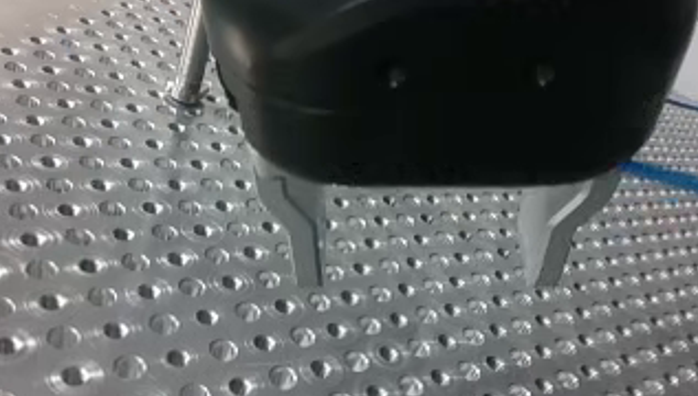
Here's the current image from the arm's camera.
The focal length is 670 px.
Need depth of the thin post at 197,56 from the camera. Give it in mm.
315 mm.
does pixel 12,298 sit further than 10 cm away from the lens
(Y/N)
Y.
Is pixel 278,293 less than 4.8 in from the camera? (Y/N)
N.
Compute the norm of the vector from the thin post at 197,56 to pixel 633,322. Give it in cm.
23.7 cm.
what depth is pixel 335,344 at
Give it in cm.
22.6 cm.
